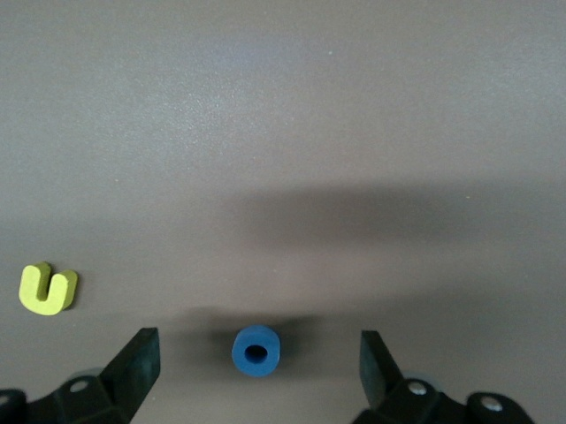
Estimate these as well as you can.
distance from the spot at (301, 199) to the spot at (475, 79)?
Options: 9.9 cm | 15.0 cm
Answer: 9.9 cm
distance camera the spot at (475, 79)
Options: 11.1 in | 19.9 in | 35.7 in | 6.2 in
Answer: 6.2 in
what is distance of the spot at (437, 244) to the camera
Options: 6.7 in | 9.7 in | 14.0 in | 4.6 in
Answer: 6.7 in
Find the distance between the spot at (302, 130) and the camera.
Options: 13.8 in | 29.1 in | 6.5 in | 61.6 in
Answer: 6.5 in
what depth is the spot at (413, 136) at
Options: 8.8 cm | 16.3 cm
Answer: 16.3 cm
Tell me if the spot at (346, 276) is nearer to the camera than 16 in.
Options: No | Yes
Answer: Yes
